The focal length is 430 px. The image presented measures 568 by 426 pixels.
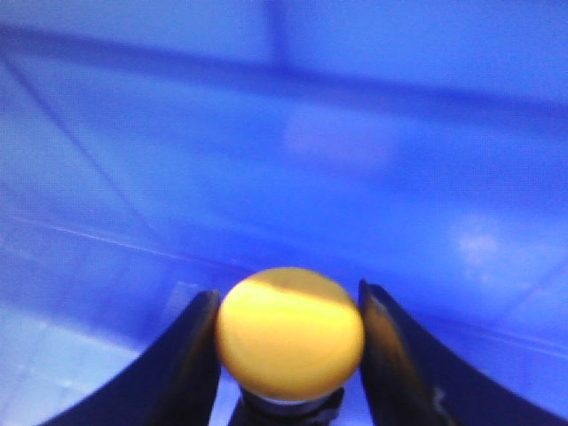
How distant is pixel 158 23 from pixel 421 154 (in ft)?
0.187

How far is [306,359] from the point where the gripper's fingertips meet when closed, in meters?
0.019

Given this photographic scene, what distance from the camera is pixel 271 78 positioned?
3.29 inches

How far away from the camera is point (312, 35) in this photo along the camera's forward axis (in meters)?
0.072

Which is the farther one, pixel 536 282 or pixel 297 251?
pixel 297 251

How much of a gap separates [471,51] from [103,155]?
4.33 inches

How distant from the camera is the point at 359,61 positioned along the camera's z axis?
74 mm

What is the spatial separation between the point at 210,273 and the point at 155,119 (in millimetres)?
95

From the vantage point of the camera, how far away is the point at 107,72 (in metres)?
0.097

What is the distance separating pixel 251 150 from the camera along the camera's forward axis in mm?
108

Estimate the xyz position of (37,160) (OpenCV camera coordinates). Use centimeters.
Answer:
(-8.8, -1.6, 15.5)

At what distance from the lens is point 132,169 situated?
0.138 m

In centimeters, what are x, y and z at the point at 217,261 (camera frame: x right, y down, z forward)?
(-3.0, 2.5, 19.1)

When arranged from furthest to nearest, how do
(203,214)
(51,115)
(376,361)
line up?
(203,214) → (51,115) → (376,361)

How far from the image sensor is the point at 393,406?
87mm

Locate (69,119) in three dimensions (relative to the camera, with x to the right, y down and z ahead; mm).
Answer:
(-60, -24, 122)

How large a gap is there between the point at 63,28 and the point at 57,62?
1.3 cm

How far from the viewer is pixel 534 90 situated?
69mm

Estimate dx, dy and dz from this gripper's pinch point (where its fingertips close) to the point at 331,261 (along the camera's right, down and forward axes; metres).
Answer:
(0.016, -0.011, 0.043)

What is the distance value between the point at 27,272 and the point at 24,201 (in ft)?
0.107

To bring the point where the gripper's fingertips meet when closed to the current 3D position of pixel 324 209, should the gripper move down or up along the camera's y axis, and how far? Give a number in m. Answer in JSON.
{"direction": "up", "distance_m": 0.030}

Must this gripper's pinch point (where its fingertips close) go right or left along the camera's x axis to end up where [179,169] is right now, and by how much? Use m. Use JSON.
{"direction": "left", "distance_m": 0.032}

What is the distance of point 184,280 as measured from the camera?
188 millimetres

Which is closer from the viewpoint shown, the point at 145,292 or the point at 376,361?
the point at 376,361

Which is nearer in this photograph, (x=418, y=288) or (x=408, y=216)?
(x=408, y=216)

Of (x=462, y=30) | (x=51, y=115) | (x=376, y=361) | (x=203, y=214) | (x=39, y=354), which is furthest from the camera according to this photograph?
(x=39, y=354)
